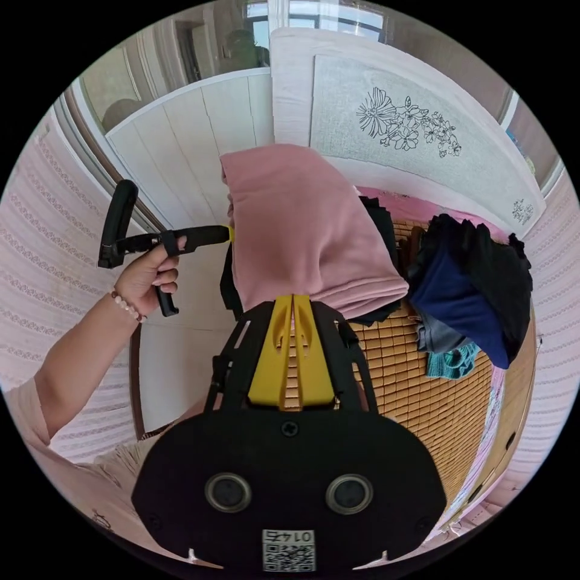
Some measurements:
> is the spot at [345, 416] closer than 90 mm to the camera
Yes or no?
yes
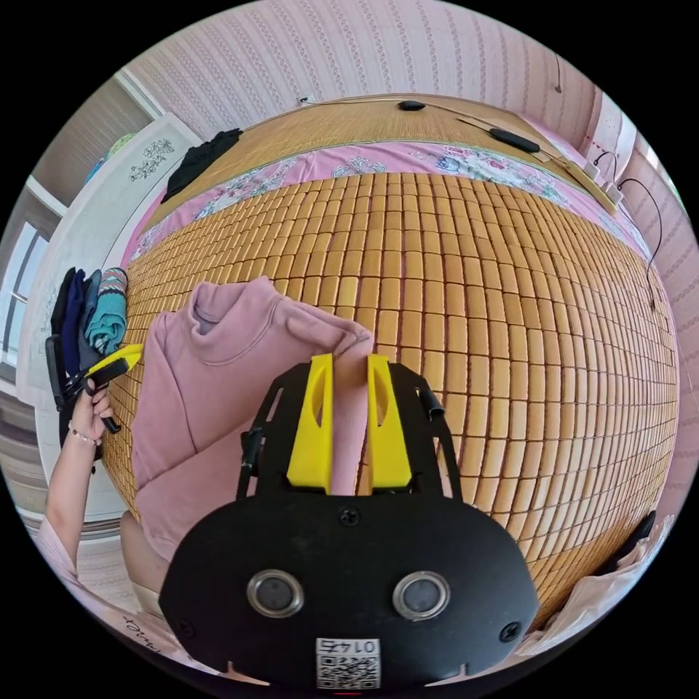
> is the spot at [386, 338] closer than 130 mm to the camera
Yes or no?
no
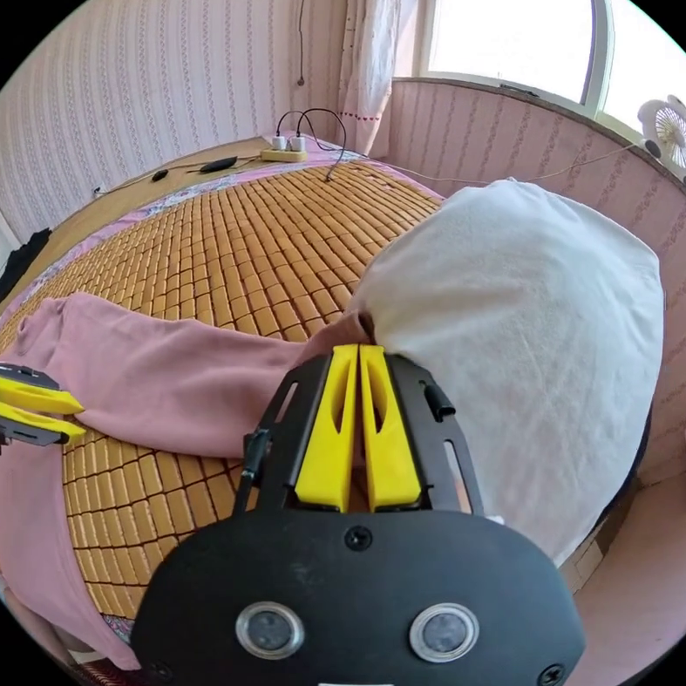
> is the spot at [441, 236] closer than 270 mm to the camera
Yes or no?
yes
